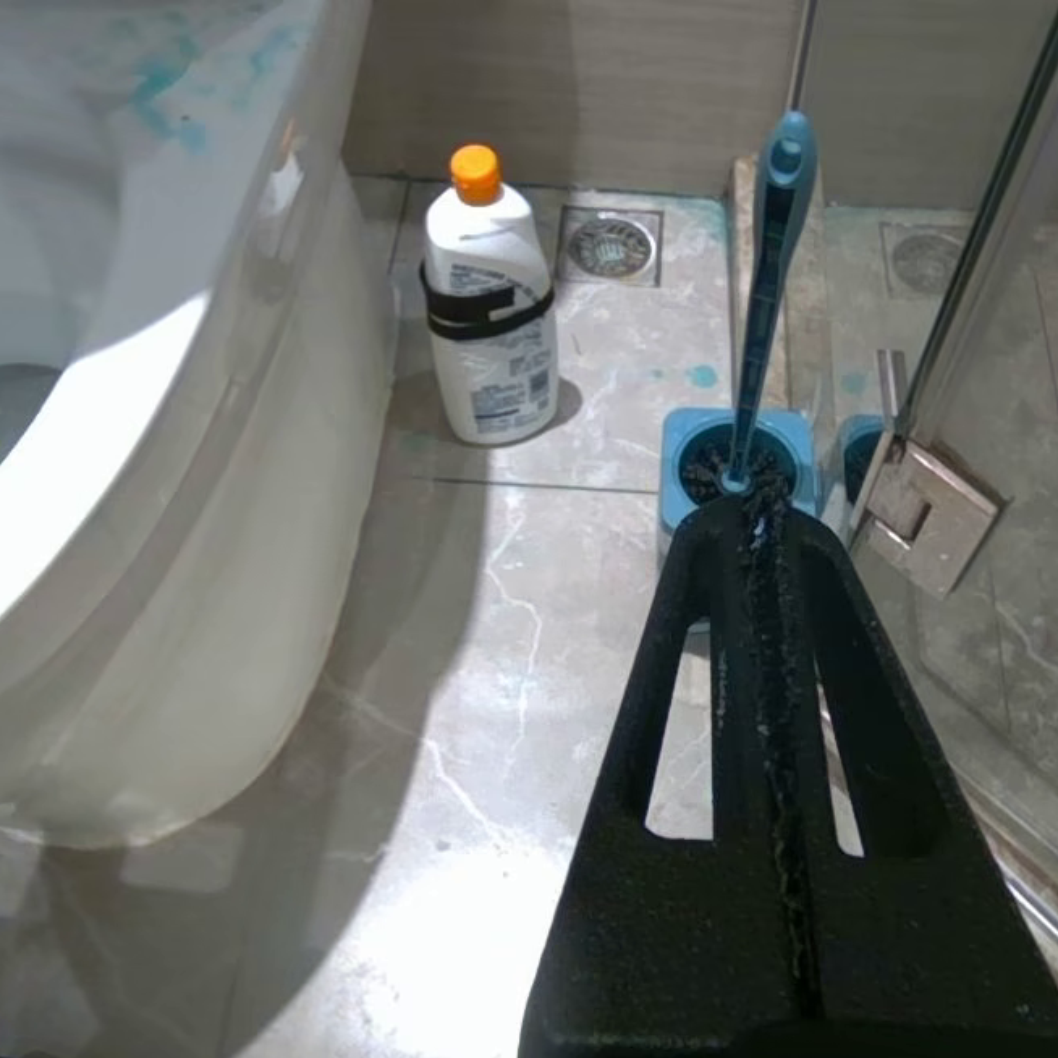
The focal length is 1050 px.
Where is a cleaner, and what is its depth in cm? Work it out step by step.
Pixel: (487, 306)
Endpoints: (427, 304), (553, 285)
Size in the image = √((553 − 427)² + (304 − 285)²) = 127 px
Actual size ≈ 8.9 cm
Depth = focal length × actual size ÷ size in the image = 1050 × 8.9 ÷ 127 = 73.6 cm
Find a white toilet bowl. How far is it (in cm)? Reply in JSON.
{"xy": [97, 419], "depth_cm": 38.6}
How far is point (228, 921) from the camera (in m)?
0.68
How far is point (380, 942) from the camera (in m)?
0.67
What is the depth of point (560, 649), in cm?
76.6
